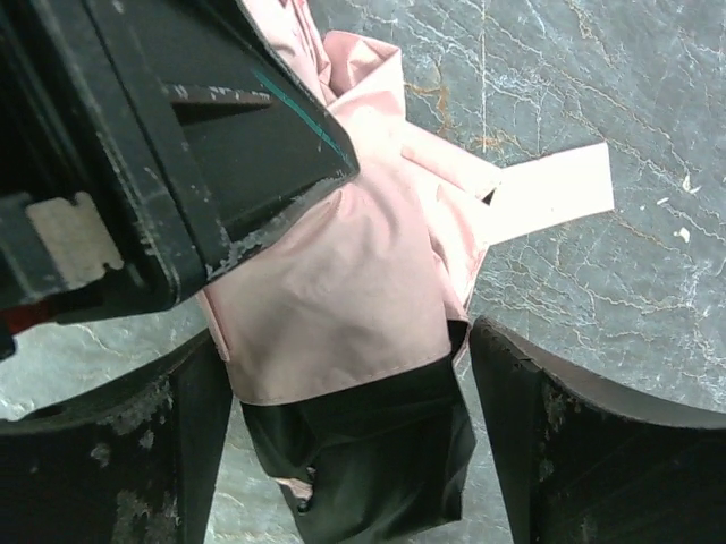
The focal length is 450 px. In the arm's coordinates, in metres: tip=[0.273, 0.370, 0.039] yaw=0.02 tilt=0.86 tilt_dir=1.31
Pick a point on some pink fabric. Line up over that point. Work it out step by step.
Pink fabric: at (344, 306)
Going straight down, the gripper lands at: (354, 326)
Gap right in the image ≈ -0.012 m
Gap up in the image ≈ 0.011 m
Image right, in the arm's axes = (cos(yaw), sin(yaw)) = (cos(0.02), sin(0.02)) = (1.000, 0.020)
Image up, in the arm's axes = (-sin(yaw), cos(yaw)) = (-0.020, 1.000)
Move = gap right · image right + gap up · image up = -0.012 · (1.000, 0.020) + 0.011 · (-0.020, 1.000) = (-0.012, 0.011) m
Goal = tip + move = (0.273, 0.370) + (-0.012, 0.011) = (0.261, 0.381) m
Distance to move = √((-0.012)² + 0.011²) = 0.016 m
Lined up to begin with (within 0.02 m)? 0.016 < 0.02, so yes
